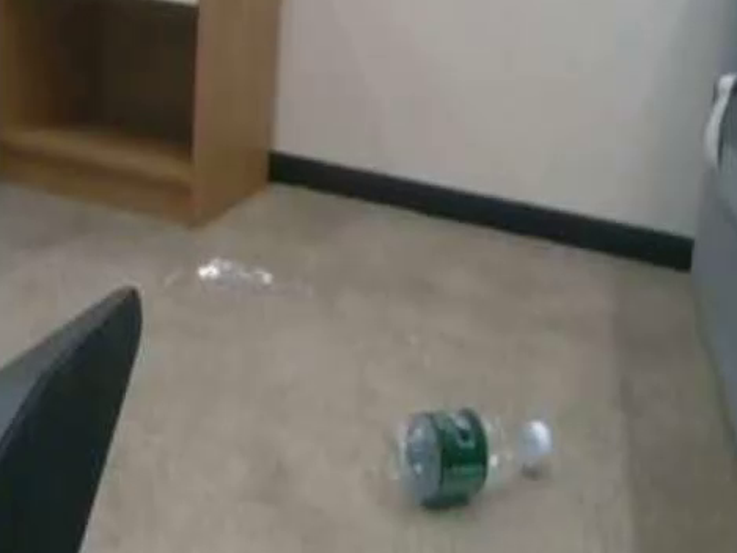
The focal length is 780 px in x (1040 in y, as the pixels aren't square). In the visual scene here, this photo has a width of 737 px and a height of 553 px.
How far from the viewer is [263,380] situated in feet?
2.918

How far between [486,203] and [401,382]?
0.621 metres

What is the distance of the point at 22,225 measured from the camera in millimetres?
1204

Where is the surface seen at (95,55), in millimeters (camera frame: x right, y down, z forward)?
(-560, -341, 1581)

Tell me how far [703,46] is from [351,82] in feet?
2.130

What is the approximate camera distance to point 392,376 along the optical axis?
933 mm

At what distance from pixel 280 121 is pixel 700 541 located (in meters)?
1.058

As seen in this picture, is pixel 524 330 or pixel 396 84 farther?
pixel 396 84

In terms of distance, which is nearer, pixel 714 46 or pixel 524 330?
pixel 524 330

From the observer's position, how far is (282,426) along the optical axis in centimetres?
81.1

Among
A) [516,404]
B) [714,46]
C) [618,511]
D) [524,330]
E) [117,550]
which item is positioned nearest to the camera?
[117,550]

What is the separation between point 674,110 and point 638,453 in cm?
67.9

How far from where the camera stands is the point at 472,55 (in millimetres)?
1437

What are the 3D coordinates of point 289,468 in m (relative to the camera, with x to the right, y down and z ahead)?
(-0.074, 0.137, 0.753)

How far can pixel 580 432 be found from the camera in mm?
879

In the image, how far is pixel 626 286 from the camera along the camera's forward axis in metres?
1.301

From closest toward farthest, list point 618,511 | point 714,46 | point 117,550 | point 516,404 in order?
point 117,550 < point 618,511 < point 516,404 < point 714,46

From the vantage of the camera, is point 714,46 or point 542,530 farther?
point 714,46

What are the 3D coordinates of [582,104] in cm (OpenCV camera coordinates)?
(39.4, -23.8, 140.3)

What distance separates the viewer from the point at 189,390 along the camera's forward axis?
2.787ft

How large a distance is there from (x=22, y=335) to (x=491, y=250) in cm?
78.0

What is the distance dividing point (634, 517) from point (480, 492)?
14.9cm

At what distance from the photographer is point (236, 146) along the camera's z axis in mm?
1402
